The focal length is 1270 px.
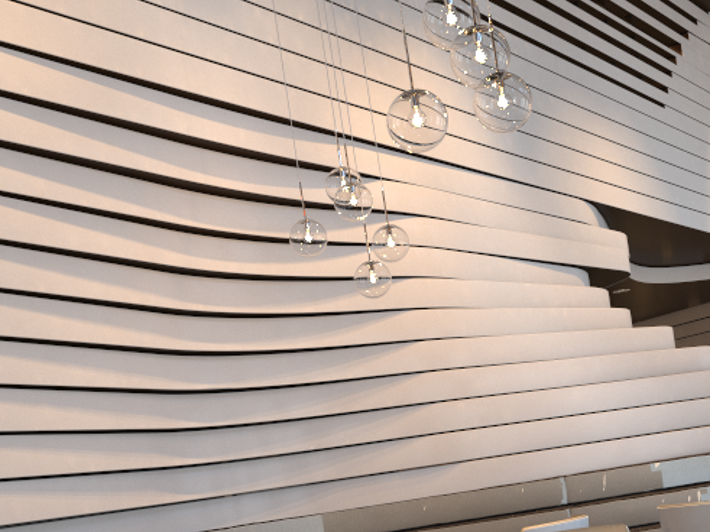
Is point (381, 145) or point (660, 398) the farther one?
point (660, 398)

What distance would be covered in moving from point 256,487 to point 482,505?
1.31 m

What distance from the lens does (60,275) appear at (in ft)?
17.7

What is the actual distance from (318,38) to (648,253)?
21.9 feet

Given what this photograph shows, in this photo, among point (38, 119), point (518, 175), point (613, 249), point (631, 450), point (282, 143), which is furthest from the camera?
point (613, 249)

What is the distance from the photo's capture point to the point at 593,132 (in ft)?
32.7

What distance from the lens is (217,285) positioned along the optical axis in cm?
648

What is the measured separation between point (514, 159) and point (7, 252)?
4.35m

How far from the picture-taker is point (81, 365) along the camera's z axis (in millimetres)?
5566

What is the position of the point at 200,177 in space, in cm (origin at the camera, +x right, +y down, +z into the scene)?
(-71, -40, 613)

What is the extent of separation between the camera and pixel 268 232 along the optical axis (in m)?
6.62

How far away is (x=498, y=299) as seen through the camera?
7932 millimetres

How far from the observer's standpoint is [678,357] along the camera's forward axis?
831 cm

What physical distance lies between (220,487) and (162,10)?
2.42 meters

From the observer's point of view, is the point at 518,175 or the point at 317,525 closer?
the point at 317,525

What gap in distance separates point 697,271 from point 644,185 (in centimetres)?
365

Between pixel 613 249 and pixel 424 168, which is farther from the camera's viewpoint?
pixel 613 249

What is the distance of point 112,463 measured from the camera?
19.1 feet

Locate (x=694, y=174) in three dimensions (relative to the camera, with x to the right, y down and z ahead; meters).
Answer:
(3.14, -0.84, 11.91)

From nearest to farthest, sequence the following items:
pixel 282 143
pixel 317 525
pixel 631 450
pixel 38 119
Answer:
pixel 38 119
pixel 282 143
pixel 317 525
pixel 631 450

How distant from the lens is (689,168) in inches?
464

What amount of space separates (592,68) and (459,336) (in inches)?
141

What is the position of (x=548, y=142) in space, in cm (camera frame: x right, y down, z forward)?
(137, -86, 923)
